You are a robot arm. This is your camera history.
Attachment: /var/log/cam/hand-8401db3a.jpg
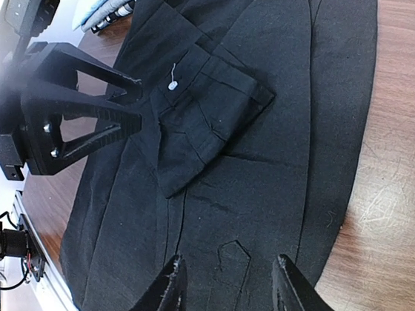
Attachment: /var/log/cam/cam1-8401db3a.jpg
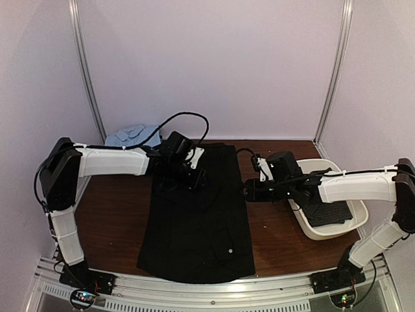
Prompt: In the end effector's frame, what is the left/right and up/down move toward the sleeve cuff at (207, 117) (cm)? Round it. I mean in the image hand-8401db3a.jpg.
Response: 2 cm to the left; 0 cm up

